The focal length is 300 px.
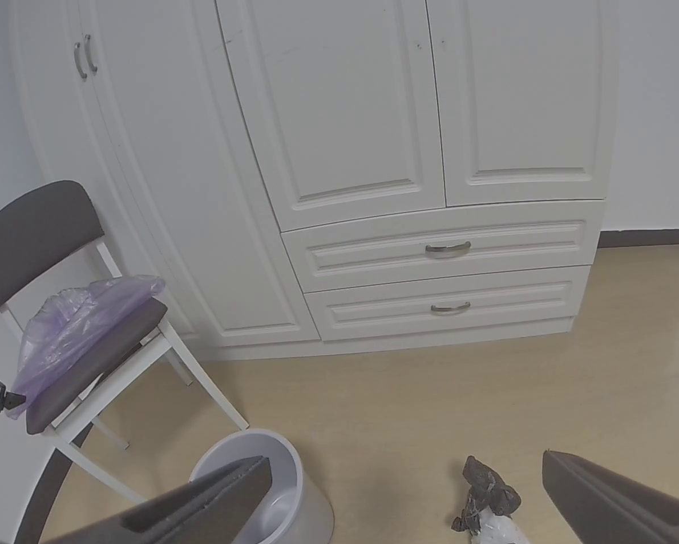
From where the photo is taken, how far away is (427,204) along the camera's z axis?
0.637 meters

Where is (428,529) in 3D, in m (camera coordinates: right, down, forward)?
(0.157, 0.508, 0.437)

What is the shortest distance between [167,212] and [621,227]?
1826 mm

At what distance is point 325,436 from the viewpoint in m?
0.705

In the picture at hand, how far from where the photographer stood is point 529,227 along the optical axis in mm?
605

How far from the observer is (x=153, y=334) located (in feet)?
1.966

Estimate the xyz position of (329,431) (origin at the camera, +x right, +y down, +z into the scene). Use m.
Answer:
(-0.038, 0.414, 0.718)

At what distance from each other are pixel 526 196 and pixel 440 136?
0.233 metres

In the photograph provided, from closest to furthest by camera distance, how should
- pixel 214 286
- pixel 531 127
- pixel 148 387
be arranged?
pixel 531 127, pixel 214 286, pixel 148 387

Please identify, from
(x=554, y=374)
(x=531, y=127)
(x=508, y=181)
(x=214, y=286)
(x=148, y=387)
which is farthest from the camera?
(x=148, y=387)

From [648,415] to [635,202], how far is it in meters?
1.076

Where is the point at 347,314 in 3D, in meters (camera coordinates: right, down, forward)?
(0.023, 0.118, 0.840)

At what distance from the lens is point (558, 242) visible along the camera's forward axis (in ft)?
1.982

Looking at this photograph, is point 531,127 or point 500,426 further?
point 500,426

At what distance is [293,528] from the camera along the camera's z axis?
0.352 metres

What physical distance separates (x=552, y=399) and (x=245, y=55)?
1.063 m

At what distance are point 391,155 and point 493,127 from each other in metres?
0.216

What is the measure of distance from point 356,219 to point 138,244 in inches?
26.51

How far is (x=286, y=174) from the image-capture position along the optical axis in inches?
26.10

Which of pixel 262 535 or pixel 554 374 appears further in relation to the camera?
pixel 554 374

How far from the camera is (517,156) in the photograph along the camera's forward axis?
53.8 centimetres

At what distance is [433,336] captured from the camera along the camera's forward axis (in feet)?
2.757

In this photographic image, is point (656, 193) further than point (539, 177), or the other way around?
point (656, 193)
